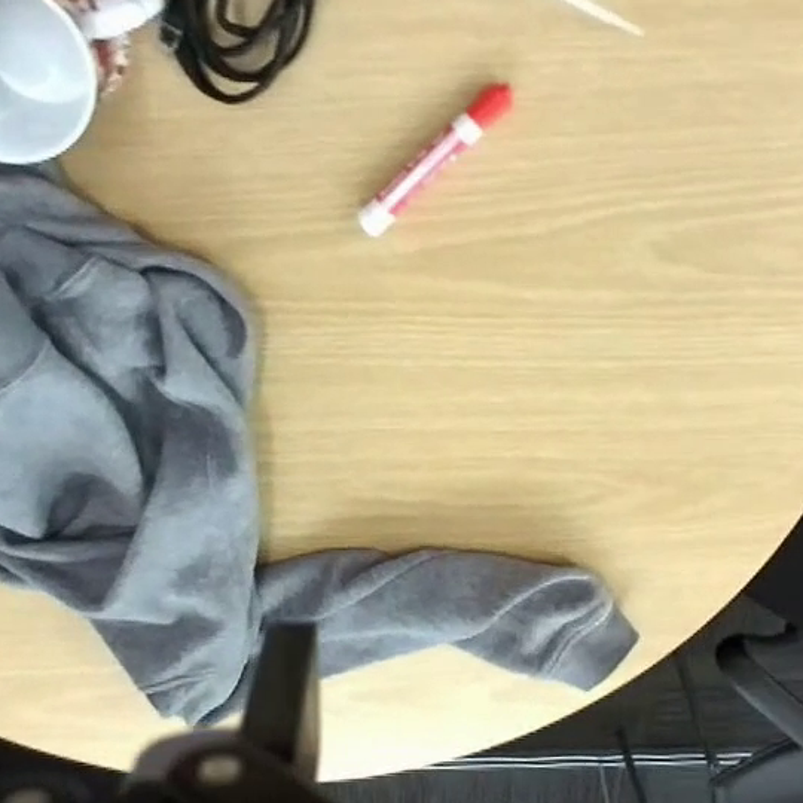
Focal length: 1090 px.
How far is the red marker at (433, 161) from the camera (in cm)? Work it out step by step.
Real size ≈ 12.0 cm
Edges: (363, 230), (509, 87)
Apparent size = √((509 - 363)² + (230 - 87)²) = 204 px
Distance = focal length · real size / apparent size = 1090 · 12.0 / 204 = 64.1 cm
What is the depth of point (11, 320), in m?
0.638
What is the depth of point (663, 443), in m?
0.799
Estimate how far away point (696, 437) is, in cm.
79.5
